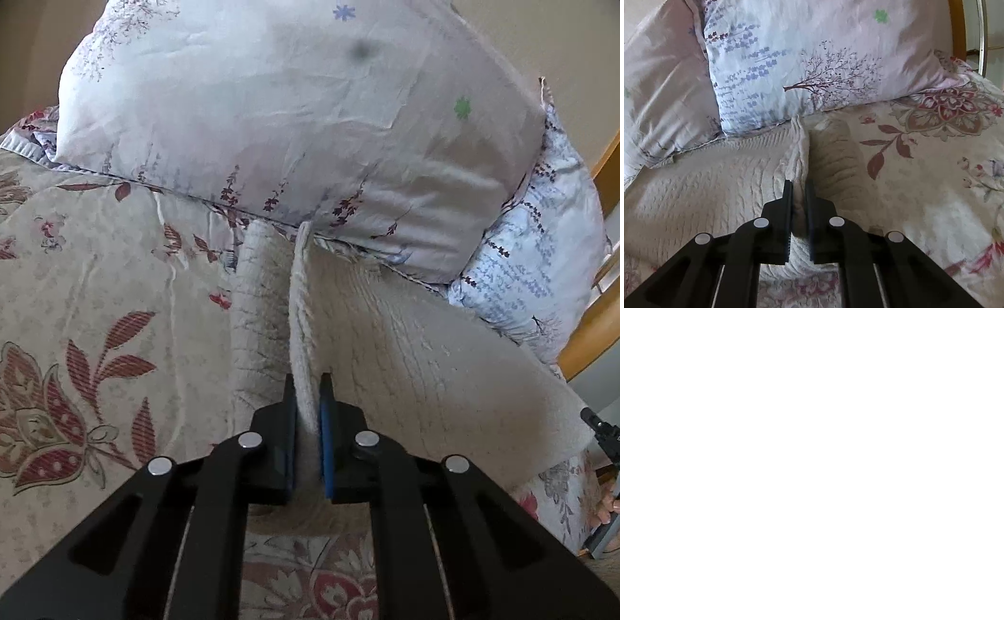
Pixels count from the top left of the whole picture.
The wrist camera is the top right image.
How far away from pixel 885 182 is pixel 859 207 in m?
0.044

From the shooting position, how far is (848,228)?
7.8 centimetres

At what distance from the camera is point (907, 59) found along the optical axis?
224 millimetres

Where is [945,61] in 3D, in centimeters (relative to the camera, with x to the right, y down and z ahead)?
(28.5, -18.6, 29.6)

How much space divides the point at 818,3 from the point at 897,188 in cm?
25.6

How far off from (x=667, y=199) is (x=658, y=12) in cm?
36.5

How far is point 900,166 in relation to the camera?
0.198 meters

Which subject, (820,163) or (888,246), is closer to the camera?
(888,246)

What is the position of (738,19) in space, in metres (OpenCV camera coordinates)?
(-0.119, -0.216, 0.231)

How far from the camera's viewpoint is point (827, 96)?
265 mm

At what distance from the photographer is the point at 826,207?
9.6cm

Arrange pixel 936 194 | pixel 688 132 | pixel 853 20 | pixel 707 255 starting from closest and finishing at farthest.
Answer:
pixel 707 255 → pixel 936 194 → pixel 853 20 → pixel 688 132

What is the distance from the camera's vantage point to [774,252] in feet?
0.226

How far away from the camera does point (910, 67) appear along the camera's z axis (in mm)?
231

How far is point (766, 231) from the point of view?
0.076m

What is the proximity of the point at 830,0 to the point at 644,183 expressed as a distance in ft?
1.732

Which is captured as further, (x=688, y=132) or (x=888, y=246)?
(x=688, y=132)

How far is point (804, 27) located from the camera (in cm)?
22.0

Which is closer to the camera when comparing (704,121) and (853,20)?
(853,20)

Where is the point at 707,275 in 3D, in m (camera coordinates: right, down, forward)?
(-0.039, 0.048, 0.053)

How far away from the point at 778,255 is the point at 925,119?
252 millimetres

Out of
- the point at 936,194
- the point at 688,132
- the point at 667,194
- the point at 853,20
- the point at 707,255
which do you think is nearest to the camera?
the point at 707,255

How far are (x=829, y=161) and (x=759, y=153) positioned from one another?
11.8 cm
